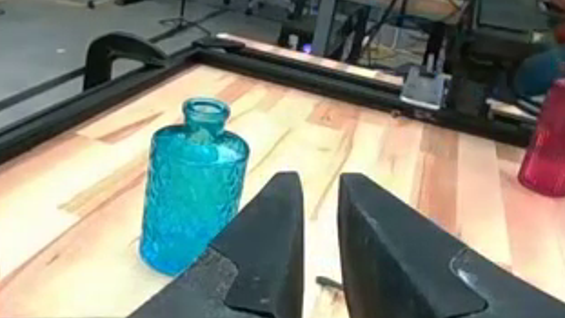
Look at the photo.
**Question:** Tell me the distance from the viewpoint to the blue vase. Answer in inches. Roughly is fine.
**Answer:** Roughly 14 inches

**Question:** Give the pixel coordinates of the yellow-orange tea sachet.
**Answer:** I can't spot any yellow-orange tea sachet.

**Question:** Could you estimate how far the point at (35,68) is from the camera? Answer in inches. Roughly is fine.
**Answer:** Roughly 116 inches

